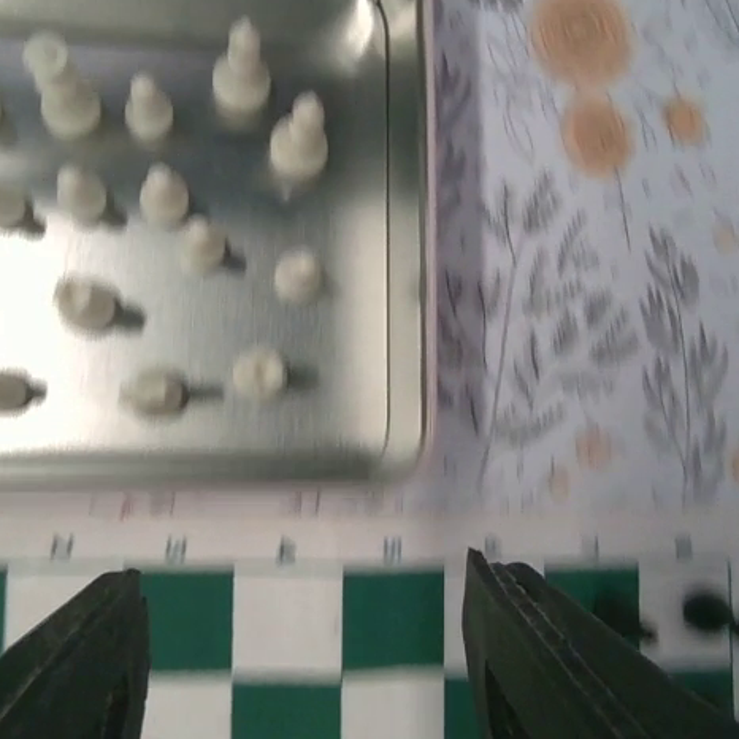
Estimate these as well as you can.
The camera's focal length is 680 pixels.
Q: Need to align with the green-and-white checked chessboard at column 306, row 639: what's my horizontal and vertical correction? In inches, please. No need to be exact. Count right and up as positive.
A: +0, -4
Q: Can you tell me the distance from the gripper's fingers to the cream-white pawn at column 297, row 148? In inches, please. No need to be exact.
A: 7
Q: How far does the camera sit from the green-and-white checked chessboard? In inches, please. No need to be exact.
A: 9
